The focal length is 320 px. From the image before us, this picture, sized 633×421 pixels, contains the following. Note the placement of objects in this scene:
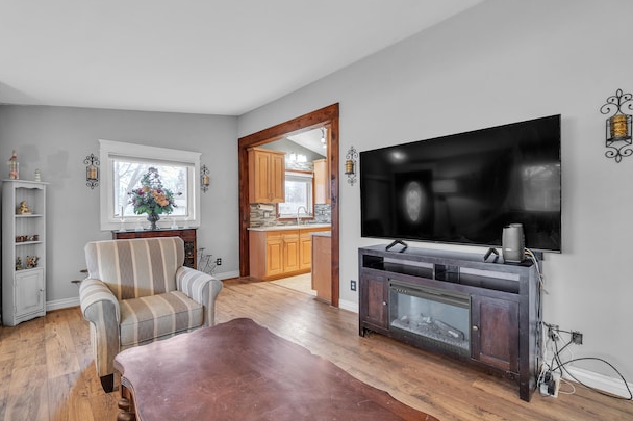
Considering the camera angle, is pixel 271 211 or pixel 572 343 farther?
pixel 271 211

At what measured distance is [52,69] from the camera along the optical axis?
291 centimetres

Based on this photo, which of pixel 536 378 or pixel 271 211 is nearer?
pixel 536 378

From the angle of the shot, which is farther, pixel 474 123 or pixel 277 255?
pixel 277 255

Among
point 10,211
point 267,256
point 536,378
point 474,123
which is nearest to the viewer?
point 536,378

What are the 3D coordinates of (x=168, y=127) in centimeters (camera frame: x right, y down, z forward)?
(-224, -125, 474)

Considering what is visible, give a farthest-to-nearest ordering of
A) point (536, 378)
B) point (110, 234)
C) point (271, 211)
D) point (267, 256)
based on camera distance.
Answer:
point (271, 211) → point (267, 256) → point (110, 234) → point (536, 378)

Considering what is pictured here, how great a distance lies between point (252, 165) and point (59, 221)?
2.78 metres

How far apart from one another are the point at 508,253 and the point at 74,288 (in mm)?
4730

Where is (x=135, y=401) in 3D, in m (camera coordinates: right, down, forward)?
(-0.71, 0.75, 1.23)

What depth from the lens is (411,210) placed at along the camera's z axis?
287cm

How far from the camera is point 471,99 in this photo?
2672 mm

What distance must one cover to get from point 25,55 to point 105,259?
186 cm

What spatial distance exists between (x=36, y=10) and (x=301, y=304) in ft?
11.7

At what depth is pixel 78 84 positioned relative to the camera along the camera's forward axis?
10.8 ft

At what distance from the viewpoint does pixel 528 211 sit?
7.25 ft

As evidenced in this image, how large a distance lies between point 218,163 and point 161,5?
10.3 feet

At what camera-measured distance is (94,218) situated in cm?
411

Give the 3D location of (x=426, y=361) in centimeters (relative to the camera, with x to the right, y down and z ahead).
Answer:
(85, 117, 249)

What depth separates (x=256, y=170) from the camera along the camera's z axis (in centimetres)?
549

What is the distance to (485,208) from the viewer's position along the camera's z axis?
7.92ft

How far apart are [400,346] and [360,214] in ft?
4.39

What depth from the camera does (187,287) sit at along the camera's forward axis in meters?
2.64
